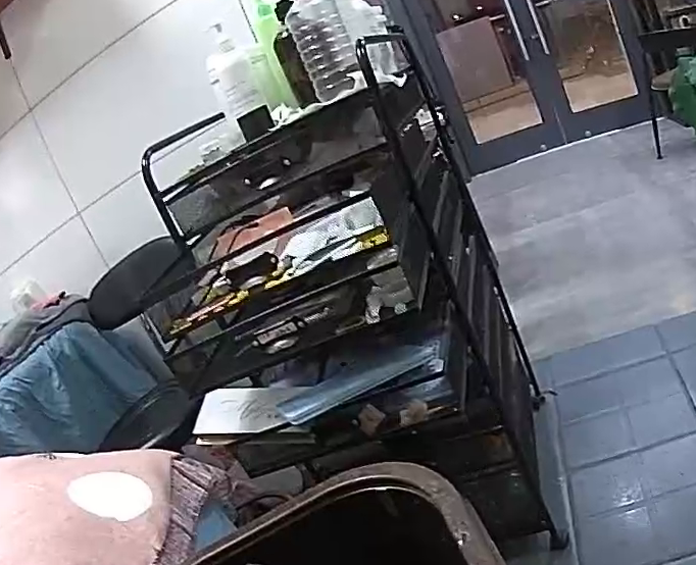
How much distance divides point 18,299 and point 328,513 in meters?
1.57

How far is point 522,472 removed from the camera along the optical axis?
92.9 cm

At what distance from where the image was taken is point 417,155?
2.811 feet

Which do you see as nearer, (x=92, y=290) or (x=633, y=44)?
(x=92, y=290)

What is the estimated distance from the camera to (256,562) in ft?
1.10

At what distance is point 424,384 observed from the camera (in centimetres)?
77.1

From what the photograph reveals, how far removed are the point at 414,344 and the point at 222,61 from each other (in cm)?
52.9

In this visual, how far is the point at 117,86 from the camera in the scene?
1340 mm

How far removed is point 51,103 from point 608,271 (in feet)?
6.11

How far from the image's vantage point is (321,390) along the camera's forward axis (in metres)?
0.81

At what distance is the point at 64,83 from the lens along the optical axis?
135.7 cm

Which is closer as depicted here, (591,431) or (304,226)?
(304,226)

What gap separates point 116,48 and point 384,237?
3.253ft

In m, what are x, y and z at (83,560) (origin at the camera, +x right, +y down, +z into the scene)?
(-0.182, 0.163, 0.354)

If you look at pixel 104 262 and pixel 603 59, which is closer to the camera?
pixel 104 262

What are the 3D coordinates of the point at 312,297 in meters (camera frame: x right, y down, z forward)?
(-0.040, 0.016, 0.713)

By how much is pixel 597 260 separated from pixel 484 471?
154.4 centimetres

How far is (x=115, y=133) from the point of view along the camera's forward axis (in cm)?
138.4

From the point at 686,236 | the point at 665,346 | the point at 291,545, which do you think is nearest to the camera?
the point at 291,545

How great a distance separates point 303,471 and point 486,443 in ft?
0.96

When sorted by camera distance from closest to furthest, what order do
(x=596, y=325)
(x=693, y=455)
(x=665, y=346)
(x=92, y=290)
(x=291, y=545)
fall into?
(x=291, y=545) < (x=693, y=455) < (x=665, y=346) < (x=92, y=290) < (x=596, y=325)

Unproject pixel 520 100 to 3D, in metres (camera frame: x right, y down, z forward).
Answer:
(1.129, -1.298, 4.160)

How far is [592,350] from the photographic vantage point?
1.52 m
